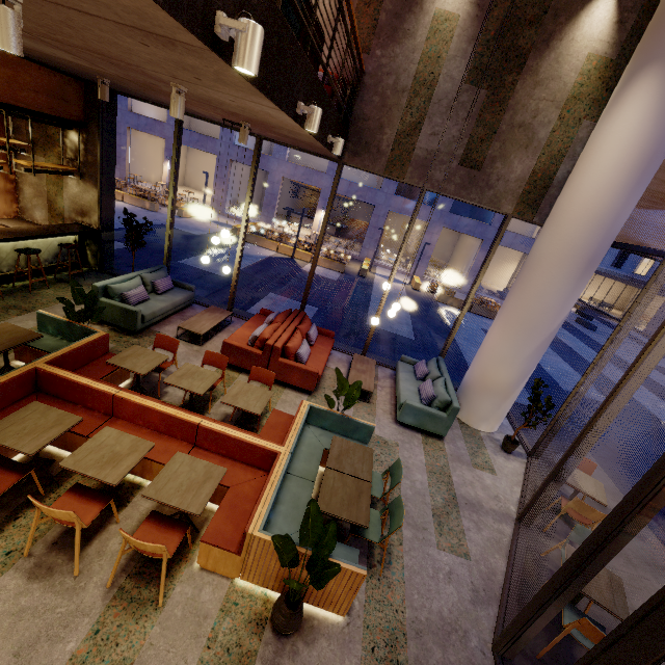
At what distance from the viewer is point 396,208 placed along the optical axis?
23438mm

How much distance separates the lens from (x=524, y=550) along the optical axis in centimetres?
499

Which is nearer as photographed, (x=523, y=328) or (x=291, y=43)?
(x=291, y=43)

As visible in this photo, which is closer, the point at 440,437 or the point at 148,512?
the point at 148,512

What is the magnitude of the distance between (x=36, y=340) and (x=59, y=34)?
445 centimetres

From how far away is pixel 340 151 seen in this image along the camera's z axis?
5684 millimetres

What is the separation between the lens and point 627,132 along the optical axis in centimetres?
544

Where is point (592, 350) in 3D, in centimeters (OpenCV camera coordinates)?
(1575, 110, 2012)

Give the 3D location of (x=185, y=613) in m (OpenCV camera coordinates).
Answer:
(-1.44, 2.75, 3.25)

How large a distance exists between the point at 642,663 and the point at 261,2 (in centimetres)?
541

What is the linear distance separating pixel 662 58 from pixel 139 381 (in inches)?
380

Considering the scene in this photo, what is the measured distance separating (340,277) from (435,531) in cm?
1494

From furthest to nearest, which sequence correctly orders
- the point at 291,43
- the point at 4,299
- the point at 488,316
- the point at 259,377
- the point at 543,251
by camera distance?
1. the point at 488,316
2. the point at 4,299
3. the point at 543,251
4. the point at 259,377
5. the point at 291,43

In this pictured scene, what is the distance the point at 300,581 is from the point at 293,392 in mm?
3828

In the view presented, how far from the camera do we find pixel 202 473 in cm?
380

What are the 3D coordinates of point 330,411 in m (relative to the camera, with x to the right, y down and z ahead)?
(-0.03, 1.30, 5.45)

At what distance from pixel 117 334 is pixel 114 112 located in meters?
5.87

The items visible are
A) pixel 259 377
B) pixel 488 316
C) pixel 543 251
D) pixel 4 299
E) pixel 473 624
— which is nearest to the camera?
pixel 473 624

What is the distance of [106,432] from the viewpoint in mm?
3924

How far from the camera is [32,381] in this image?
4.50m

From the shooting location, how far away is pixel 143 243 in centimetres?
860

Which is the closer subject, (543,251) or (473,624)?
(473,624)

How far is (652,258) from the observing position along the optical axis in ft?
24.2
